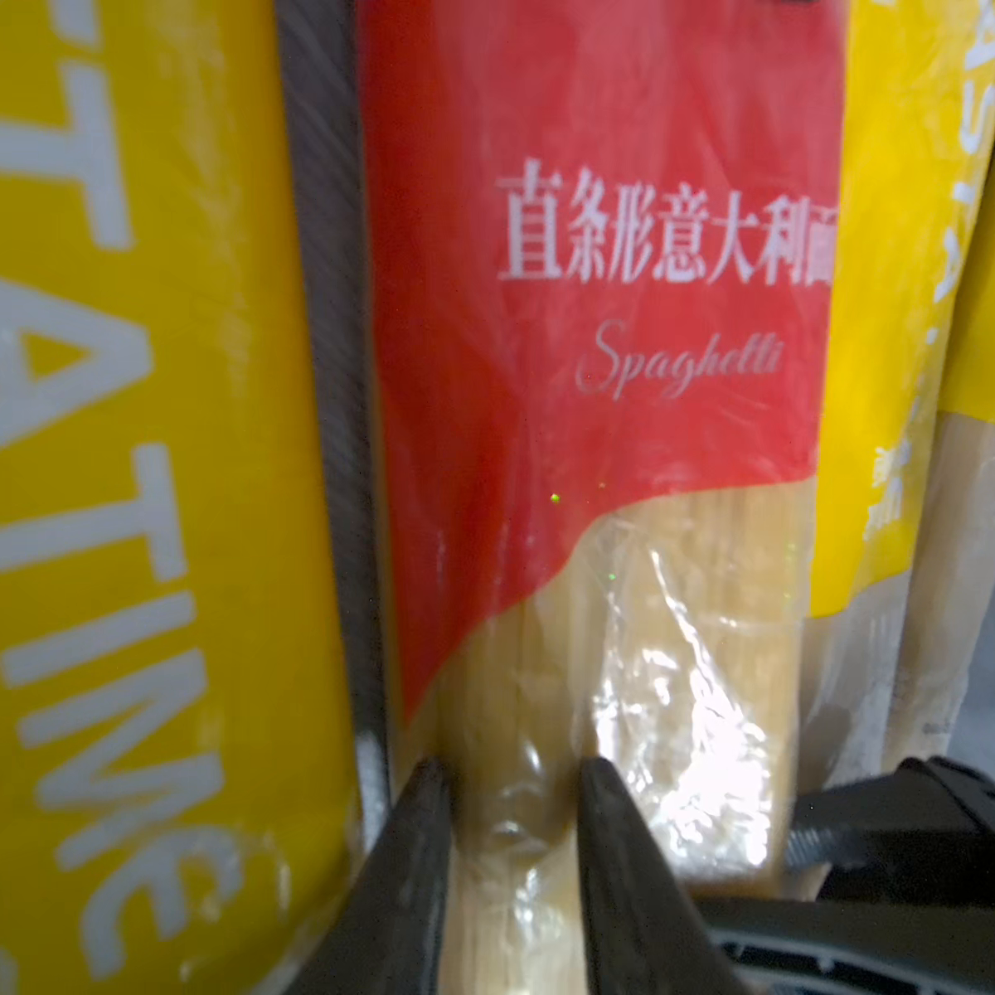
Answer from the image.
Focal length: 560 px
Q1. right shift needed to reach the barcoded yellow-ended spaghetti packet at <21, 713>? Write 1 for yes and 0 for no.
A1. 0

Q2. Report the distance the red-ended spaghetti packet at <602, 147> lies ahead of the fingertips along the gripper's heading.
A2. Around 16 mm

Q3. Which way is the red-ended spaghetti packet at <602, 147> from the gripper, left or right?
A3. Right

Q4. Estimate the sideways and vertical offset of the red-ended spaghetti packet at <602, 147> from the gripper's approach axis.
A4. Right 12 mm, up 91 mm

